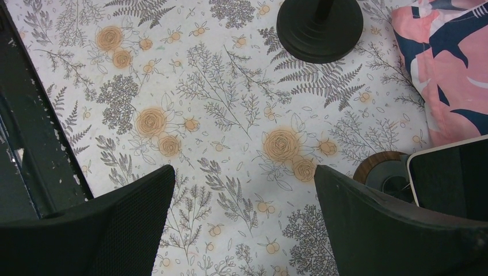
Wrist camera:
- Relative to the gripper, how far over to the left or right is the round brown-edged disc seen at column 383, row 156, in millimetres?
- For the round brown-edged disc seen at column 383, row 156: 162 millimetres to the right.
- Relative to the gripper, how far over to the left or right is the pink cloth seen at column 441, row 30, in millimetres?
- For the pink cloth seen at column 441, row 30: 227 millimetres to the right.
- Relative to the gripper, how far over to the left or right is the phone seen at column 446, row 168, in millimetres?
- For the phone seen at column 446, row 168: 160 millimetres to the right.
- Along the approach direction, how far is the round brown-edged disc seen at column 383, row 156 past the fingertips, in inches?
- Still 3.5 inches.
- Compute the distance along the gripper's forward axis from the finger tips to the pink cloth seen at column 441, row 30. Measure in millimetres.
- 200 millimetres or so.
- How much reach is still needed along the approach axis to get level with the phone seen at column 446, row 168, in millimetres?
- Approx. 27 millimetres.
